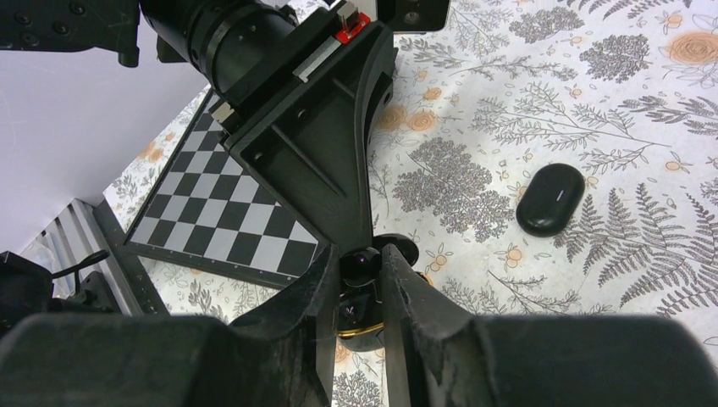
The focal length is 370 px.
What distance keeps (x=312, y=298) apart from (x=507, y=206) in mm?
273

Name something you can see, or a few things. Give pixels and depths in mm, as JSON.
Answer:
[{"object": "matte black oblong pebble", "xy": [550, 199], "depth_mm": 288}]

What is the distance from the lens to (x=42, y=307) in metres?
0.36

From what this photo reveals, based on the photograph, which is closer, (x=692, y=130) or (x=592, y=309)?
(x=592, y=309)

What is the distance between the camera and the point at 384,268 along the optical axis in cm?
11.8

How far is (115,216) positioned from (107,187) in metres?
0.14

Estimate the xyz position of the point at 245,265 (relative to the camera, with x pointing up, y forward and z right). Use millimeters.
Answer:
(-60, 379, -121)

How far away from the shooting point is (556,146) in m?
0.33

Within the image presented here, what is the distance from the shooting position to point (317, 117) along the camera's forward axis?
0.18 meters

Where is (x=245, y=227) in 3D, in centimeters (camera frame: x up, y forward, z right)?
(-2.2, 40.5, -13.0)

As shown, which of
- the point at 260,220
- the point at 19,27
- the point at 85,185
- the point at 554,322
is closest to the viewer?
the point at 554,322

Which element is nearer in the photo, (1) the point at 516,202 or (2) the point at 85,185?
(1) the point at 516,202

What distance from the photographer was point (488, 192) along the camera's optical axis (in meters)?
0.34

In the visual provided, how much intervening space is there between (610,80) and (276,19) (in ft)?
1.03

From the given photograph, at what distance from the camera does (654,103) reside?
12.37 inches

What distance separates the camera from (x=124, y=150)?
0.64 m

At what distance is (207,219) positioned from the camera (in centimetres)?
43.8
